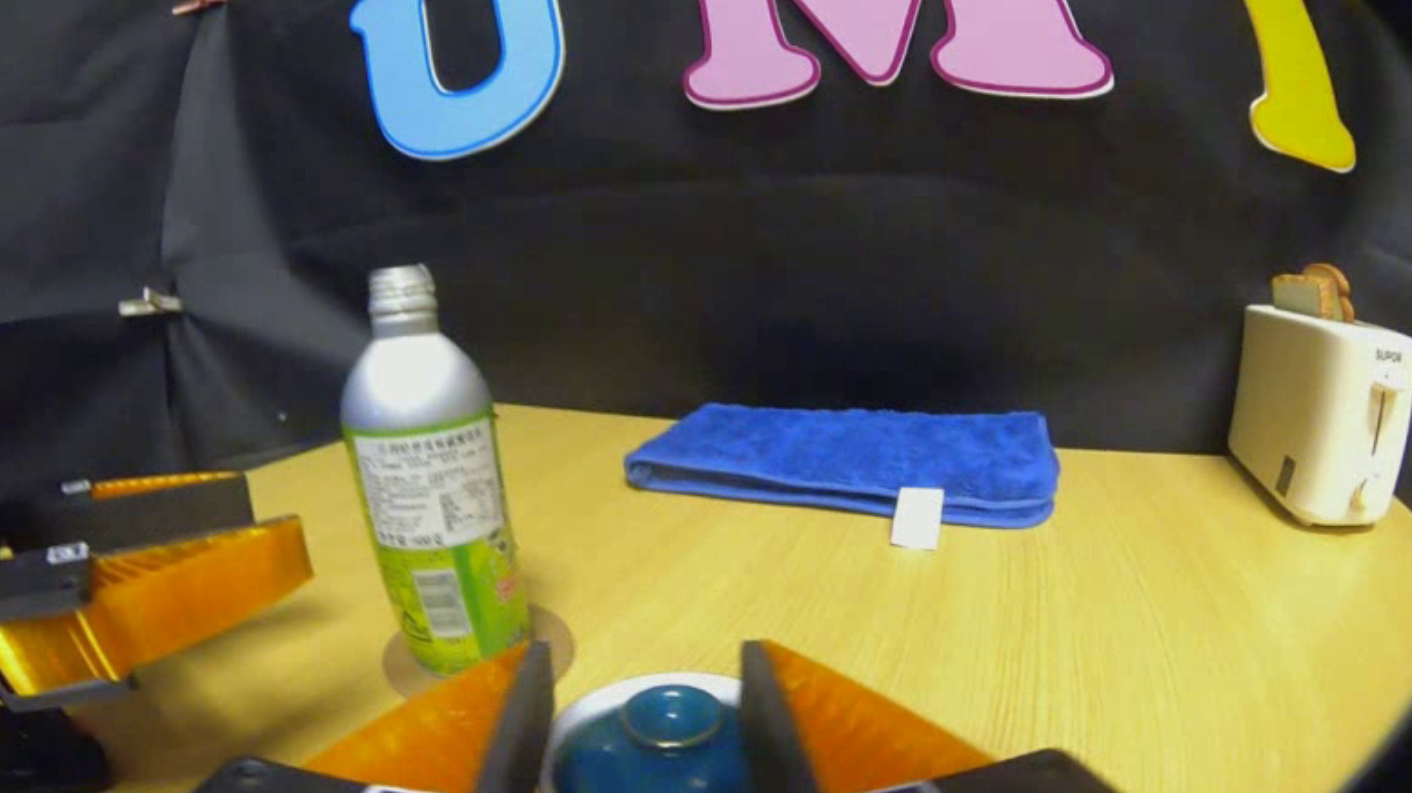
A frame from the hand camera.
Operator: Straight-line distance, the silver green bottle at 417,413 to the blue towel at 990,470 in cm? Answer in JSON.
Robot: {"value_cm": 41.0}
